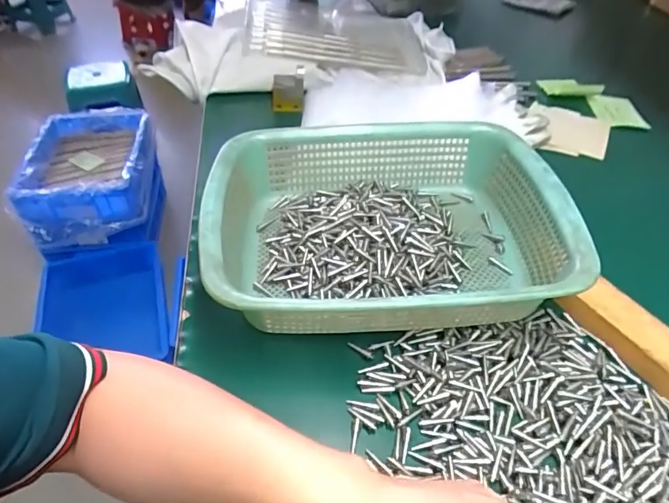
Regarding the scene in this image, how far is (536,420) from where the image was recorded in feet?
1.12

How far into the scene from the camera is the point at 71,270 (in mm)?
1224

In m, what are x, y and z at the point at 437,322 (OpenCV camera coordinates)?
(0.082, 0.056, 0.372)

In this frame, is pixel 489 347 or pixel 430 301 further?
pixel 489 347

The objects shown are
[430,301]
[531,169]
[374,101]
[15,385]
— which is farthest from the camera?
[374,101]

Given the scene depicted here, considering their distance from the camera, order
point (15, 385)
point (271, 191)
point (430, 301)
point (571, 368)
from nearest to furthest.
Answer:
point (15, 385)
point (430, 301)
point (571, 368)
point (271, 191)

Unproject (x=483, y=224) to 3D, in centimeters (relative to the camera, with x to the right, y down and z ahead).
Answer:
(14.6, -2.7, 45.7)

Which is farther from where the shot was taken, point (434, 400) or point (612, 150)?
point (612, 150)

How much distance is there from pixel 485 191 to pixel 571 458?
25.2cm

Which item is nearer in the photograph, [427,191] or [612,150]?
[427,191]

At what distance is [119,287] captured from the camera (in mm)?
1263

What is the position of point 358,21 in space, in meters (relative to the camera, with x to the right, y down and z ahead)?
(0.040, -0.381, 0.751)

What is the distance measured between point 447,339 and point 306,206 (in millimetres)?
188

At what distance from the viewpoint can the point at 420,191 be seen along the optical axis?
495mm

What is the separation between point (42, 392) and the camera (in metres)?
0.25

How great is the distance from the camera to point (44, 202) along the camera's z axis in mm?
1065

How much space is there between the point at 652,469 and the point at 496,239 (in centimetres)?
20.8

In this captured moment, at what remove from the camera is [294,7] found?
0.66 metres

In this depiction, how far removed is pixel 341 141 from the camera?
1.492ft

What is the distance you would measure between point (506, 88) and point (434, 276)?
32.8cm

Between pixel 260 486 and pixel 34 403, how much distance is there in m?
0.13

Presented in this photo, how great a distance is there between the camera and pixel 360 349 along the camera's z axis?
1.236 feet

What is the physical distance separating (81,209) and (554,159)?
1.01m
